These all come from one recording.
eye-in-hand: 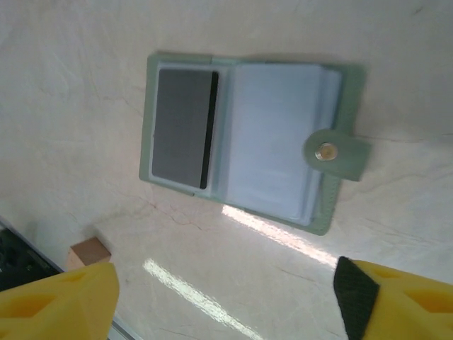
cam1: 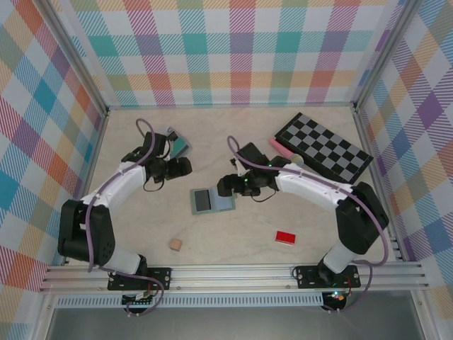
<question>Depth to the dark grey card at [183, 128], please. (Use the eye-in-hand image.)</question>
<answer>0.209 meters</answer>
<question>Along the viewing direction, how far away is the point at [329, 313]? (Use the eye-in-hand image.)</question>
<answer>0.185 meters</answer>
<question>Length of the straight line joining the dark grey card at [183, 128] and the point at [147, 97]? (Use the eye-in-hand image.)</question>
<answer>0.054 meters</answer>
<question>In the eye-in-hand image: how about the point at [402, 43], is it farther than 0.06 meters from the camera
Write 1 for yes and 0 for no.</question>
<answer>1</answer>
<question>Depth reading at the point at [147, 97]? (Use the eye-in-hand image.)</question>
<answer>0.236 meters</answer>
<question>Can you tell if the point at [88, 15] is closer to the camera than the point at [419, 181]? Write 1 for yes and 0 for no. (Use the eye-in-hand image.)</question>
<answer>0</answer>
